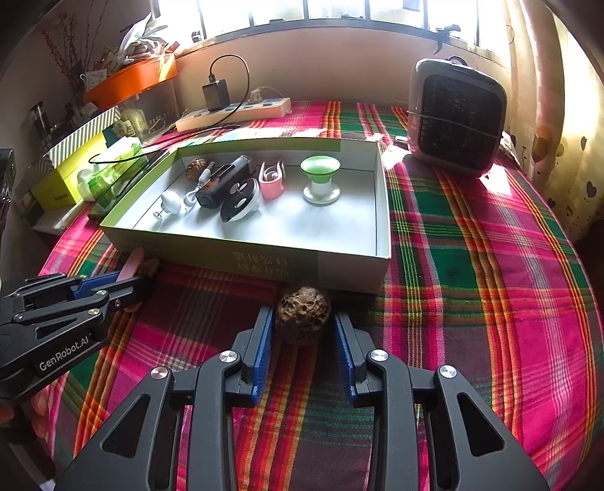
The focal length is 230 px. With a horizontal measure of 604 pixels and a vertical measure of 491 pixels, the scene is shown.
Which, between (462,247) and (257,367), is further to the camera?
(462,247)

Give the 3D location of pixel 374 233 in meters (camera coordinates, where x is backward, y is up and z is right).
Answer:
(-0.169, 0.015, 0.056)

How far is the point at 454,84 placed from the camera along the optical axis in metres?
0.150

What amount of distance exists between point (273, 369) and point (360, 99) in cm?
56.8

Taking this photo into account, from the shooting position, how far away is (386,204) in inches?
5.47

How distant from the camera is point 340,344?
0.091 m

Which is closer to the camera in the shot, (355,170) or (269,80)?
(355,170)

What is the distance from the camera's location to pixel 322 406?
0.327ft

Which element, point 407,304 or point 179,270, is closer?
point 407,304

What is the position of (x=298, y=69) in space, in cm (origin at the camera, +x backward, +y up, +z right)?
(-42.9, 43.9, -0.4)

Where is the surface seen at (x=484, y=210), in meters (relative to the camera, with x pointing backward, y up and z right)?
(-0.182, 0.044, 0.192)

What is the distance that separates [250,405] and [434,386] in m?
0.064

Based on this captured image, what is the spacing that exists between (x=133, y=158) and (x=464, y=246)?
462 millimetres

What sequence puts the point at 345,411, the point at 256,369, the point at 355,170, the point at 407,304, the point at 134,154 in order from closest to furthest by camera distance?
the point at 256,369, the point at 345,411, the point at 407,304, the point at 355,170, the point at 134,154

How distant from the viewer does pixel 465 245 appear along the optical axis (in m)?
0.156

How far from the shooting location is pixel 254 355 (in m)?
0.079

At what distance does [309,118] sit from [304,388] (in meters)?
0.409

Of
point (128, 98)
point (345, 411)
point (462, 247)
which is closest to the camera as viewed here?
point (345, 411)

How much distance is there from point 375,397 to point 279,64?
0.626 m

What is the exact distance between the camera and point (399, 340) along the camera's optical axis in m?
0.118

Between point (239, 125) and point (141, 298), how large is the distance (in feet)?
1.148

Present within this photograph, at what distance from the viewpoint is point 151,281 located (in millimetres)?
149

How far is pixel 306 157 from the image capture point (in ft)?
0.750
